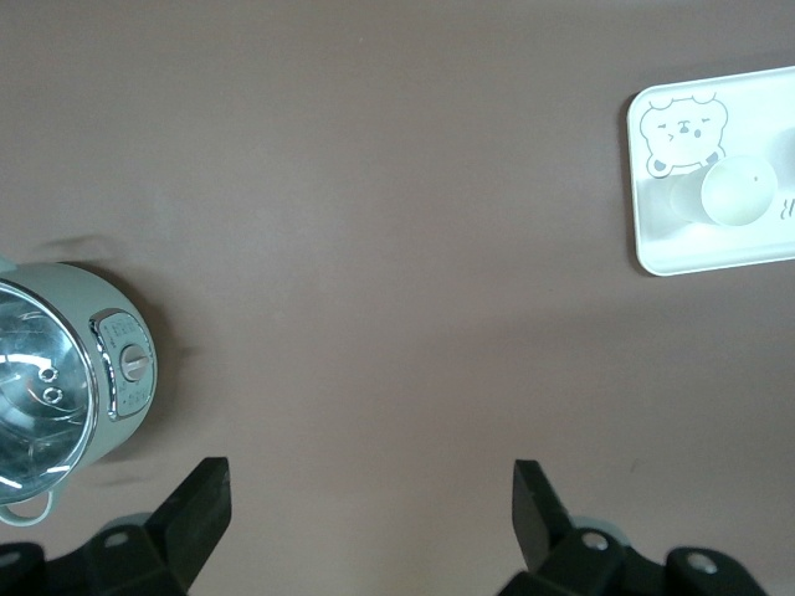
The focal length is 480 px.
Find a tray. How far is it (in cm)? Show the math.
Pixel: (696, 255)
Opposite edges: (708, 78), (723, 267)
Apparent size = sqrt((723 - 708)**2 + (267 - 78)**2) = 190 px
Real size ~ 22.2 cm
Depth = focal length * real size / apparent size = 480 * 22.2 / 190 = 56.1 cm
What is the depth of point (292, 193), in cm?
58.1
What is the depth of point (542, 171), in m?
0.575
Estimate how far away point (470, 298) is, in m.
0.595
